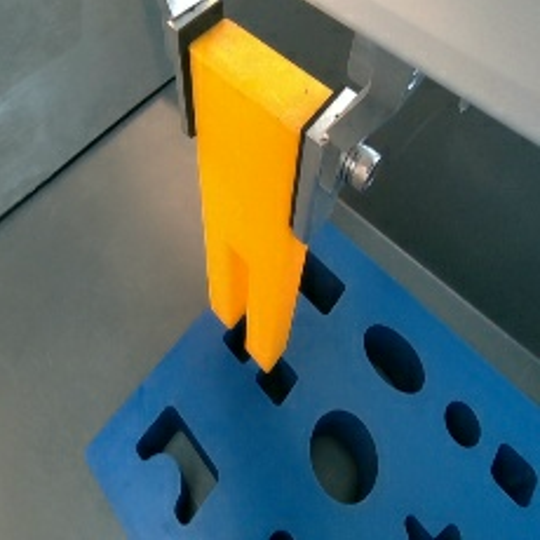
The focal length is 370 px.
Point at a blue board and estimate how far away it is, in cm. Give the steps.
Location: (437, 442)
Edge pixels: (146, 382), (505, 382)
Size in pixels = 505 − 146 = 359 px
Real size ≈ 25.0 cm
Depth = focal length × real size / size in pixels = 370 × 25.0 / 359 = 25.8 cm
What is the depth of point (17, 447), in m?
0.285
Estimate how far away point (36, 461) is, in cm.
28.0
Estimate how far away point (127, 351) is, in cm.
31.9
